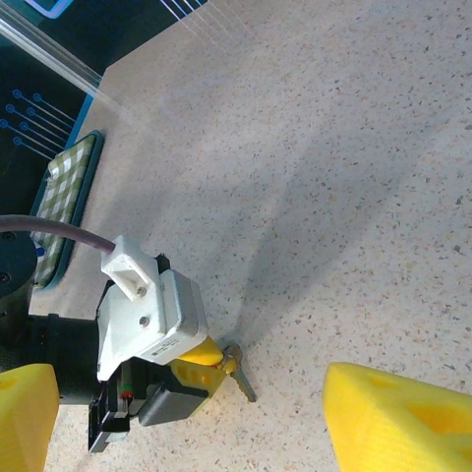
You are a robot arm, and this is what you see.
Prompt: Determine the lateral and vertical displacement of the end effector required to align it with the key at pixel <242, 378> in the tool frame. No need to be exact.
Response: right 4 cm, down 15 cm

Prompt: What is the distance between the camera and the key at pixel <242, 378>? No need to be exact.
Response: 29 cm

